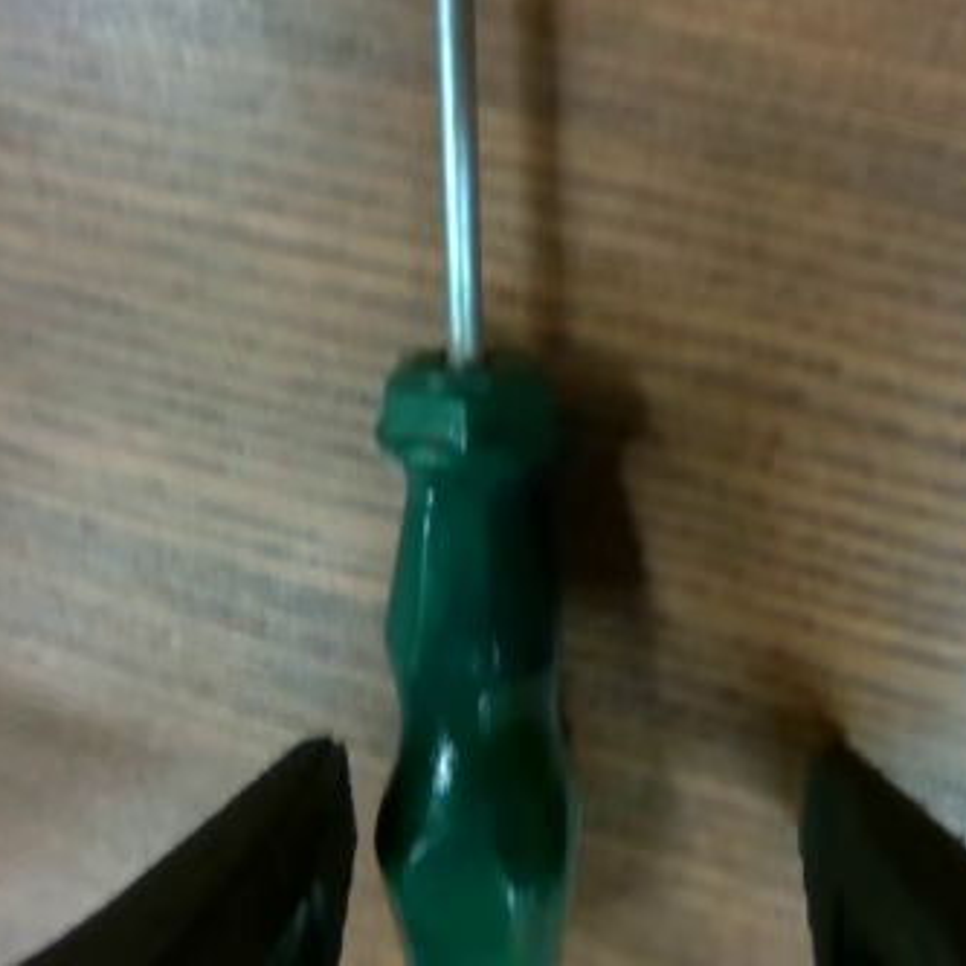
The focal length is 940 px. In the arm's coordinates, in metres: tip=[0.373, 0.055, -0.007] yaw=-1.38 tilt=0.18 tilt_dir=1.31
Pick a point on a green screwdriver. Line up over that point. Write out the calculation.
Green screwdriver: pixel (477, 822)
Where the gripper would land: (578, 785)
Error right in the image ≈ -0.007 m
Error up in the image ≈ 0.004 m
Image right, in the arm's axes = (cos(yaw), sin(yaw)) = (cos(-1.38), sin(-1.38)) = (0.190, -0.982)
Image up, in the arm's axes = (-sin(yaw), cos(yaw)) = (0.982, 0.190)
Move = error right × image right + error up × image up = -0.007 × (0.190, -0.982) + 0.004 × (0.982, 0.190) = (0.003, 0.008) m
New position = tip + move = (0.373, 0.055) + (0.003, 0.008) = (0.376, 0.063) m
Distance to move = √(0.003² + 0.008²) = 0.009 m
Already lined up (within 0.02 m)? 0.009 < 0.02, so yes
